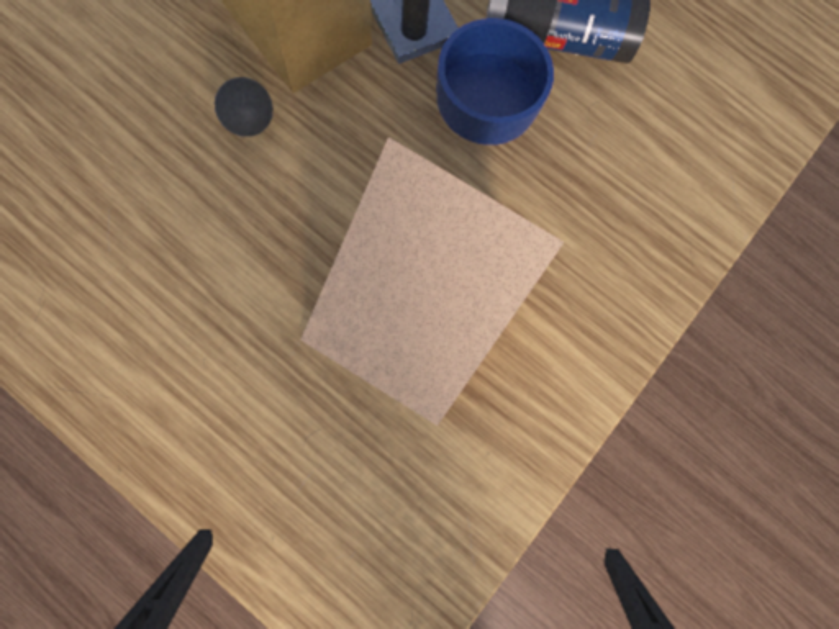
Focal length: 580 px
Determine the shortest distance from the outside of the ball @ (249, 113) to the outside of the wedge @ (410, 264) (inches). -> 4
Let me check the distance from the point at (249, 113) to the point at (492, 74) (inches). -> 8
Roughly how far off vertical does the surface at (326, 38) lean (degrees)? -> 0
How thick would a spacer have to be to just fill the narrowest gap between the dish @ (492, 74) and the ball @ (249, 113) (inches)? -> 5
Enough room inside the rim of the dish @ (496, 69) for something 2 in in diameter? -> yes
